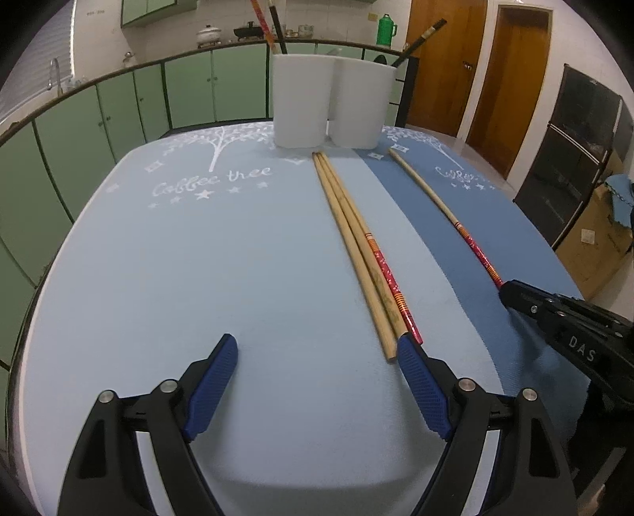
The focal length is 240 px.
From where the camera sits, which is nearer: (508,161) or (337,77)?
(337,77)

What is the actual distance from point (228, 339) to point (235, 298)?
0.035m

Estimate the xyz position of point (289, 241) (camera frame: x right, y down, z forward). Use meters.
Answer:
(-0.020, -0.020, 0.171)

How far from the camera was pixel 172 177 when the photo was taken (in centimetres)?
22.3

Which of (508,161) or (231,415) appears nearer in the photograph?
(231,415)

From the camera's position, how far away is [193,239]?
165 mm

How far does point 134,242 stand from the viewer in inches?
6.27

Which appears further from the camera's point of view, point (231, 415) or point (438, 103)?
point (438, 103)

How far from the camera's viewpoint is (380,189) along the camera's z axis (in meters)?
0.226

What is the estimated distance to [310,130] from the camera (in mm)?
262

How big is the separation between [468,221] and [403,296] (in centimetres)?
13.6

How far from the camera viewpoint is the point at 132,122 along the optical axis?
110.1 cm

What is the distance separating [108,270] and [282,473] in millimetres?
185

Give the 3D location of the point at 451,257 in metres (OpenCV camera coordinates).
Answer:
(0.109, -0.010, 0.174)

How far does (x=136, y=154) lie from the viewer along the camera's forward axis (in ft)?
0.895

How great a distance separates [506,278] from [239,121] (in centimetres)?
219.9

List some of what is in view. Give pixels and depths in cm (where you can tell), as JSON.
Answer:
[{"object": "cardboard box", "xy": [594, 246]}, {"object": "light blue mat", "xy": [178, 258], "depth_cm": 15.3}]

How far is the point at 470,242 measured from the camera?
18.6 centimetres
